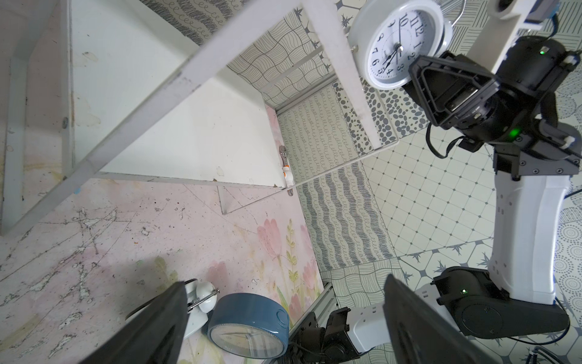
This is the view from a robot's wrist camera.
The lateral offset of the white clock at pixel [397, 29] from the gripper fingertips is 11.0 centimeters to the right.
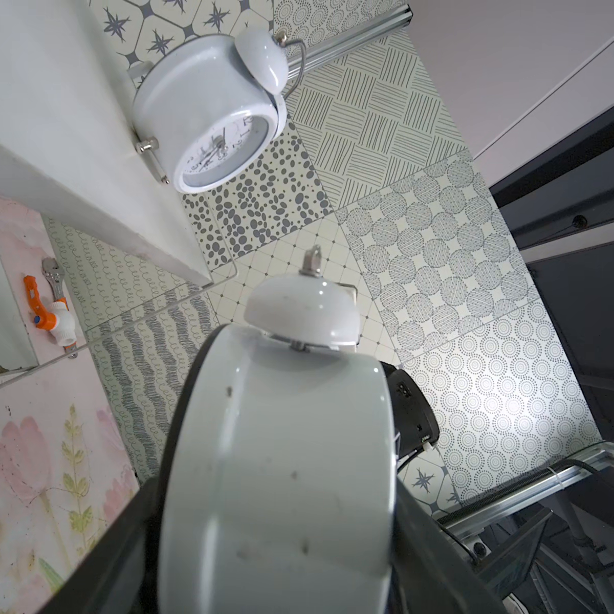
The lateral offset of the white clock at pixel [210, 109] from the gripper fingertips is 3.1 centimeters to the left.
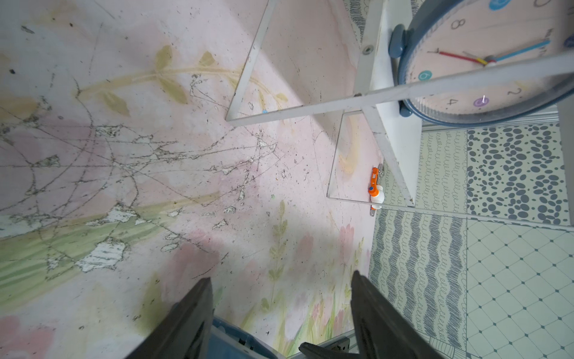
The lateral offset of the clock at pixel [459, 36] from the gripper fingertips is 13.0 centimeters to the right.
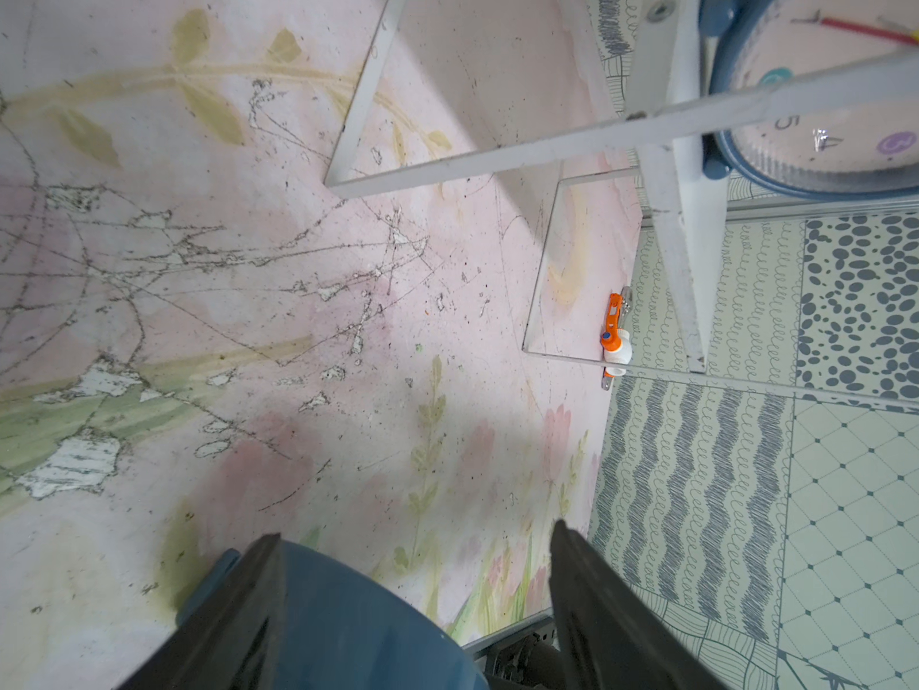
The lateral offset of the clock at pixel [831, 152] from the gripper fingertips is 17.9 centimeters to the right.
